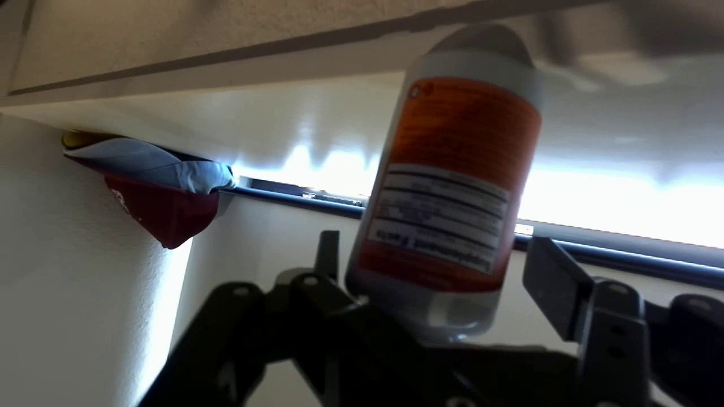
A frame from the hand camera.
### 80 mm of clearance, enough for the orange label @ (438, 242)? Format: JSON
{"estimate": true}

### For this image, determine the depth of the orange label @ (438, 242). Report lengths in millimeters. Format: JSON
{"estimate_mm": 130}

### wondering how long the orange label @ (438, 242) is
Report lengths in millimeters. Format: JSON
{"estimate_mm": 67}

